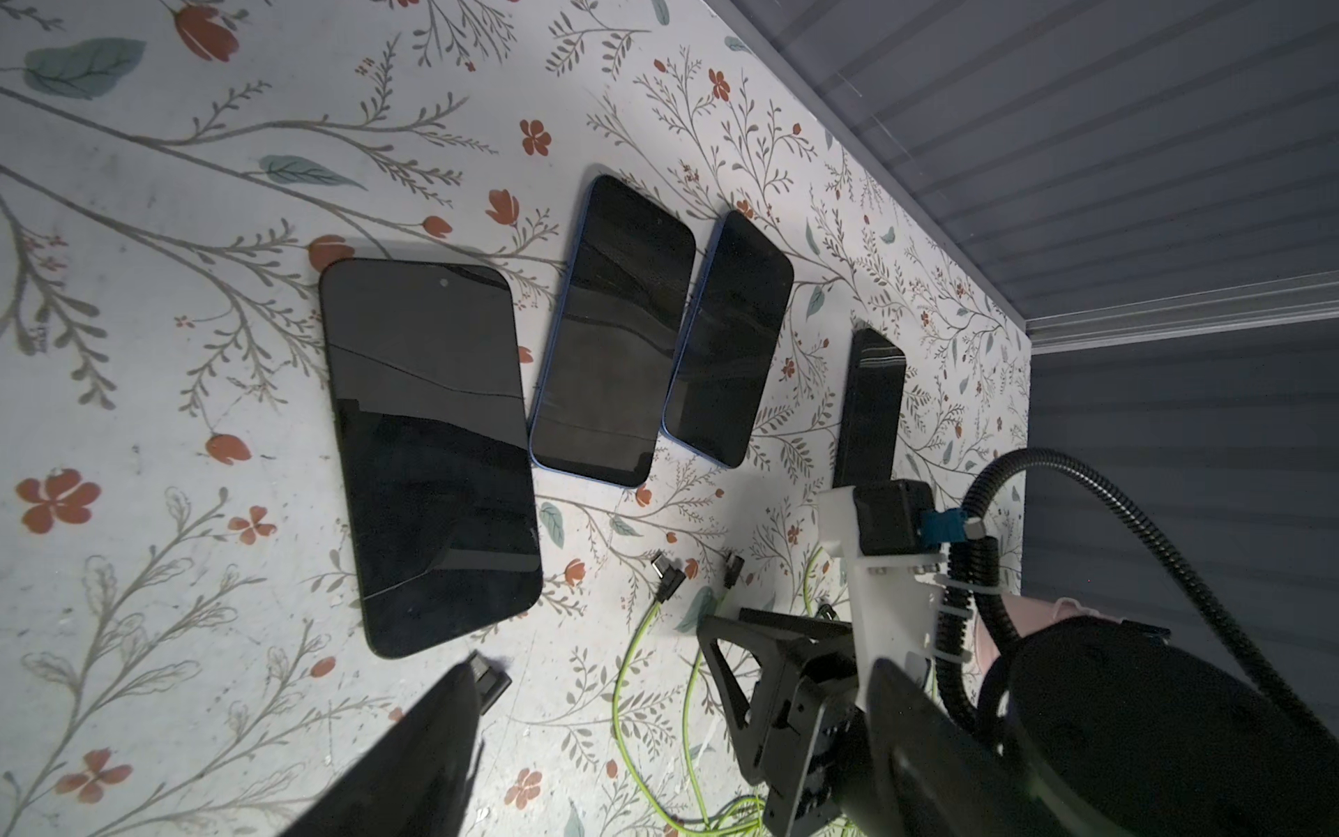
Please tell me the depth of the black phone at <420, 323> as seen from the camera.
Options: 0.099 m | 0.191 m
0.191 m
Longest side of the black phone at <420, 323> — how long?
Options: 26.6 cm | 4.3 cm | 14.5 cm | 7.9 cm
14.5 cm
